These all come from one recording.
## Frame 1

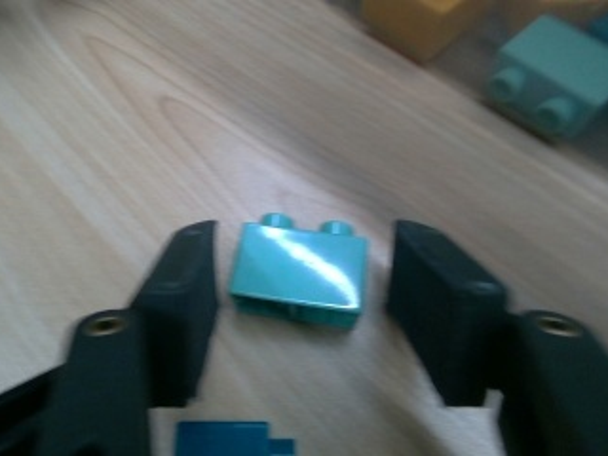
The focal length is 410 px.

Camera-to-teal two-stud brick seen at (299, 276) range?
9.7 centimeters

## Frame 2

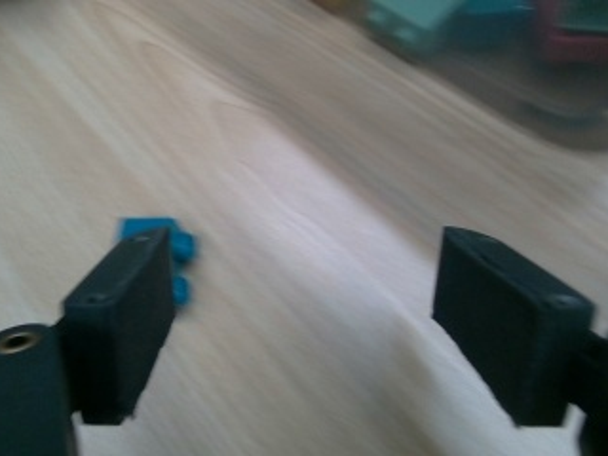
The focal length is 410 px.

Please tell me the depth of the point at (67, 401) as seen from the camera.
5.4 centimeters

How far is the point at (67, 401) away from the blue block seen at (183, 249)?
8.4 centimeters

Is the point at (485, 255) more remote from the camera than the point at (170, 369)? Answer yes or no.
No

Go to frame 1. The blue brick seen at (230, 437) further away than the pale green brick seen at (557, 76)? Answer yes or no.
No

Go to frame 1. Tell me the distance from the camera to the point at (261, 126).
13.8 centimeters

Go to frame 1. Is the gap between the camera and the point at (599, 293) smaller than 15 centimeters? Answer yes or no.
Yes

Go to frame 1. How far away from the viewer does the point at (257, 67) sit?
15.0 centimeters

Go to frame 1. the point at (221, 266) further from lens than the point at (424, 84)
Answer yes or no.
No

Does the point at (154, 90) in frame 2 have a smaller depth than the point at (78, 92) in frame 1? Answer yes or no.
No

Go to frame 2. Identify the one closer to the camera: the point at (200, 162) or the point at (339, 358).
The point at (339, 358)

